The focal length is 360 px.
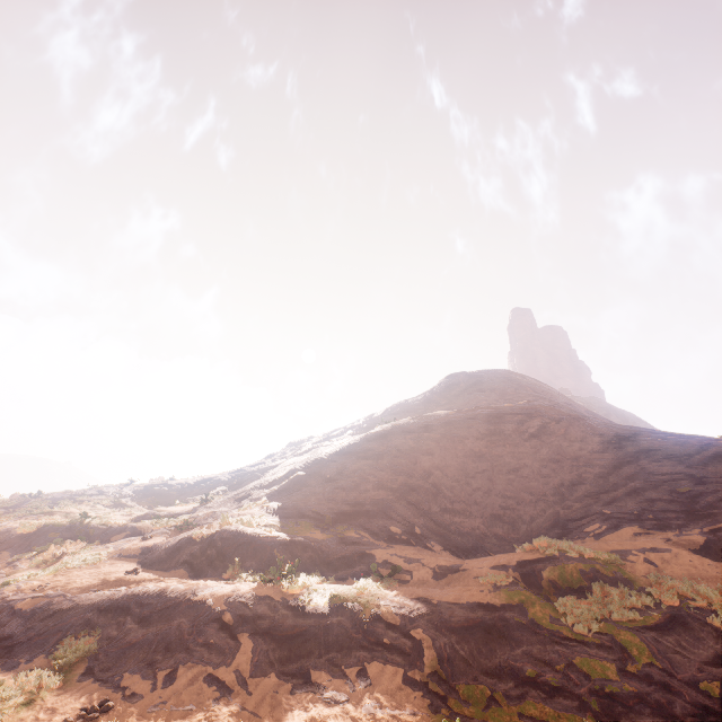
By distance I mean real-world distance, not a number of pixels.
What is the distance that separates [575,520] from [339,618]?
9347 mm

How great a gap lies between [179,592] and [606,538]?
11.1 meters

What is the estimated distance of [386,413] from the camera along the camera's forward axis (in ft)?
113

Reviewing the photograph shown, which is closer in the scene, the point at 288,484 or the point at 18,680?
the point at 18,680

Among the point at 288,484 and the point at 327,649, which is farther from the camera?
the point at 288,484

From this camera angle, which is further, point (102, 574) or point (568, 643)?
point (102, 574)

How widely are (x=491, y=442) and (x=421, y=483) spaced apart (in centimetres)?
416

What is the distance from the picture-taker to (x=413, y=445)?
1711 centimetres

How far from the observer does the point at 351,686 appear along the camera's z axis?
5.16 metres

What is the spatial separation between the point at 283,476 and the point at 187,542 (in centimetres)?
655

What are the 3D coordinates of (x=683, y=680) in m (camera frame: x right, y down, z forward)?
(4.29, 4.26, 4.81)

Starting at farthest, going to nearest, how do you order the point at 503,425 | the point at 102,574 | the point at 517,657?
1. the point at 503,425
2. the point at 102,574
3. the point at 517,657

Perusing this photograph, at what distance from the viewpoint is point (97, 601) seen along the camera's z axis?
7855 mm

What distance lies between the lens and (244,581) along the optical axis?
8.59 metres

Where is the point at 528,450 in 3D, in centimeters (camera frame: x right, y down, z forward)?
(731, 391, 1575)

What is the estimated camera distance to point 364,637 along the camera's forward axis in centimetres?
605

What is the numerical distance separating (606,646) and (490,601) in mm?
1770

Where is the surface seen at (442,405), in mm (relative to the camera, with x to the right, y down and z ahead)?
(7292, 3973, 32188)

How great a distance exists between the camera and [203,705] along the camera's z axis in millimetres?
5016

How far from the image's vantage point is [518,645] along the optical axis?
559 centimetres

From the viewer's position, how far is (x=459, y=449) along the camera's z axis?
53.7 ft

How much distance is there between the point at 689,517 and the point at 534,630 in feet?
25.1

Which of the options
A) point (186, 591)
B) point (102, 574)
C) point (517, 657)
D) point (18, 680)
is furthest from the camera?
point (102, 574)
